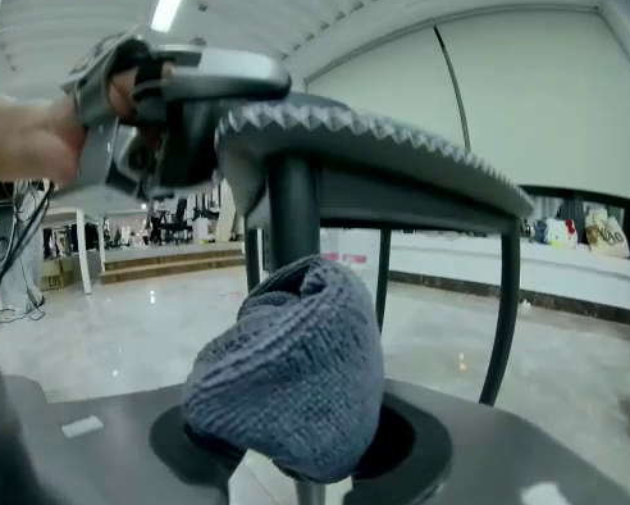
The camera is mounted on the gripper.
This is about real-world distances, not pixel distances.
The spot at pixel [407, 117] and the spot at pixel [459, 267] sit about 1.4 m from each other.
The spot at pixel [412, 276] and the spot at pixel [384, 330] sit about 0.9 m from each other.
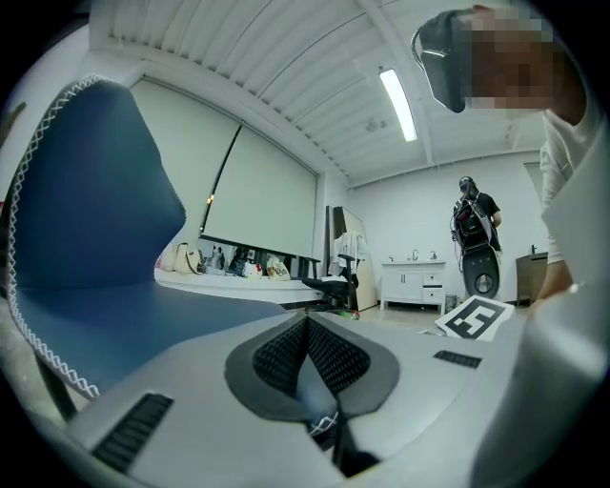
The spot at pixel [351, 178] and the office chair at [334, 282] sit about 3.0 m from each other.
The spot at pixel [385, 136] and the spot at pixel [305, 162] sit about 1.6 m from each other.
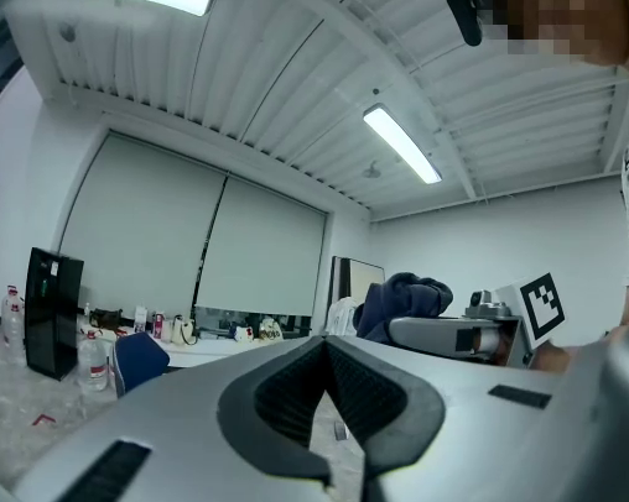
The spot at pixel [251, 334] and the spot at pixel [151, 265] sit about 1.5 m from each other.
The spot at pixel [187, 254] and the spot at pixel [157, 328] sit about 0.9 m from each other.
